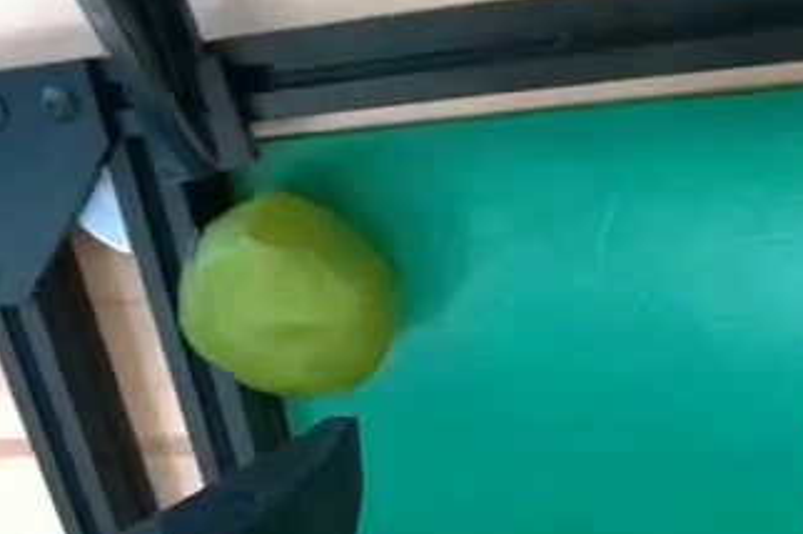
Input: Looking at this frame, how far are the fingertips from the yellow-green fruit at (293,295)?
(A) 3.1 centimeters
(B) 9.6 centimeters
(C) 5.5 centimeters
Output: B
